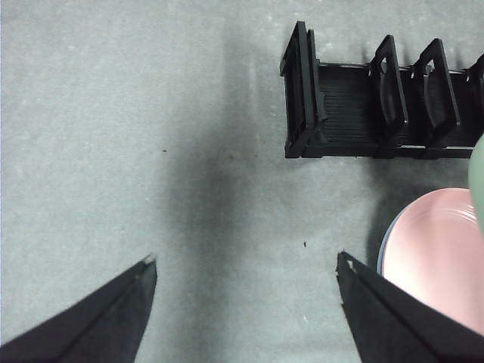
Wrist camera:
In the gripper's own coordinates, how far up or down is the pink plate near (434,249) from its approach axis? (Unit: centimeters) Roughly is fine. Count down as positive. 13
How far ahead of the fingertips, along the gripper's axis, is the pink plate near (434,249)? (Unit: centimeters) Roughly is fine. 22
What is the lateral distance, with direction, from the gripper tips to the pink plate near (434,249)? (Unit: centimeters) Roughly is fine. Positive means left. -20
